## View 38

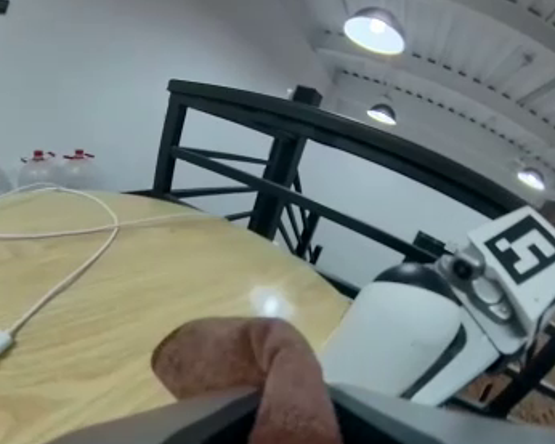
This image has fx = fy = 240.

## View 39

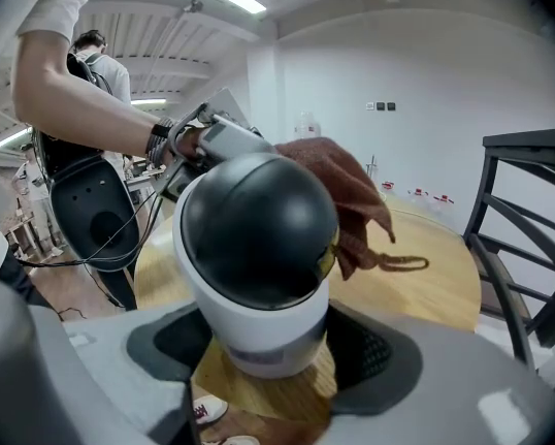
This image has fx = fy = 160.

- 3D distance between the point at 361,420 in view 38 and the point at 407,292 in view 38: 3 inches
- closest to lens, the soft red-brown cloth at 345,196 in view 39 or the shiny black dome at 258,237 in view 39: the shiny black dome
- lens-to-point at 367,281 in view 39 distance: 5 inches
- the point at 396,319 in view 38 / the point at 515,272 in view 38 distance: 4 inches
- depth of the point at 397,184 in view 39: 56 inches
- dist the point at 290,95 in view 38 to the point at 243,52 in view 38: 52 inches
